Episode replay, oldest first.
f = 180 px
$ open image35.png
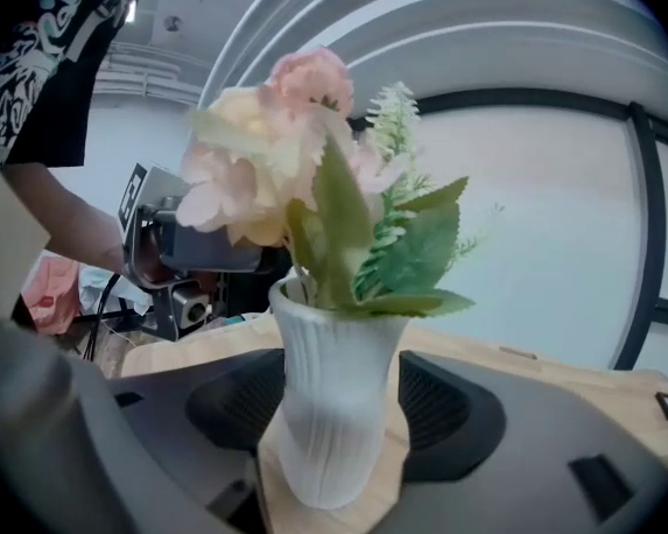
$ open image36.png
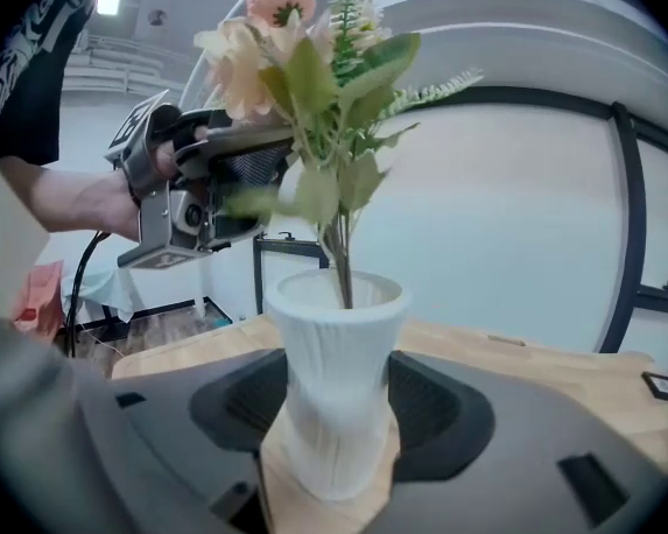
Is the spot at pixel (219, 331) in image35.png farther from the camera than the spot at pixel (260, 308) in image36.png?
no
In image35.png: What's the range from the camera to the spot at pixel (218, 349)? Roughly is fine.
around 0.38 m
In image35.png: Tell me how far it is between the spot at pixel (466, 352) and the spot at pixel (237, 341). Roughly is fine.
around 0.60 m
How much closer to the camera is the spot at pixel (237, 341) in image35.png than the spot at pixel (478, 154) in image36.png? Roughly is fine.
0.19 m
